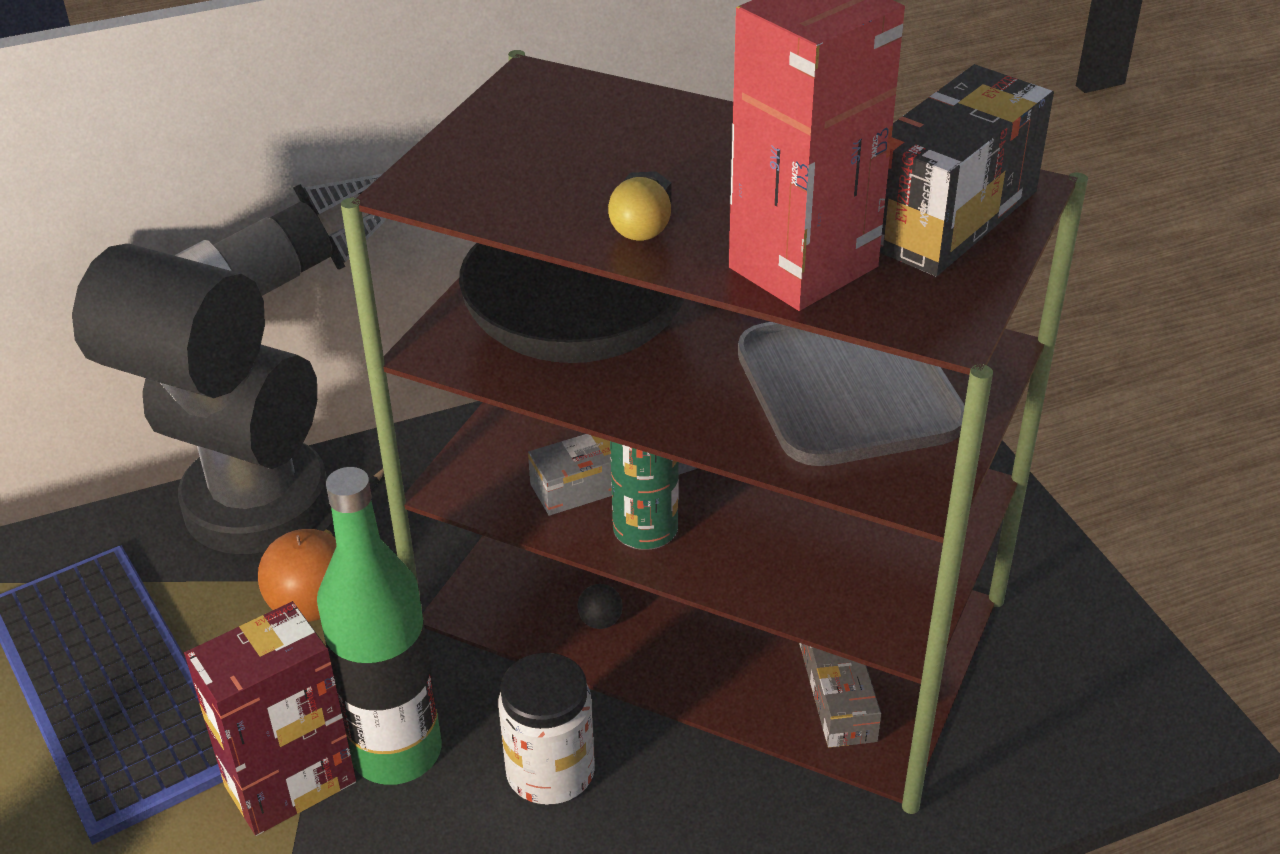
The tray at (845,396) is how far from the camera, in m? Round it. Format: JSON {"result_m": 1.2}
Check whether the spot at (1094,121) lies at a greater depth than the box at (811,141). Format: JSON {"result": true}
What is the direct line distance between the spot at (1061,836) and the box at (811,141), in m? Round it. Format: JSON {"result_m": 0.6}
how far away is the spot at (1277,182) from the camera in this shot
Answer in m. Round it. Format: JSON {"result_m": 3.1}
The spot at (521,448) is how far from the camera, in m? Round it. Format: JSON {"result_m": 1.4}
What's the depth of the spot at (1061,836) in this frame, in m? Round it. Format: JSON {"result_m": 1.2}
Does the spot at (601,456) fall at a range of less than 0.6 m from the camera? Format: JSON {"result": false}
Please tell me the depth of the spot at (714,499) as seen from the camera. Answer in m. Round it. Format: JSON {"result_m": 1.3}
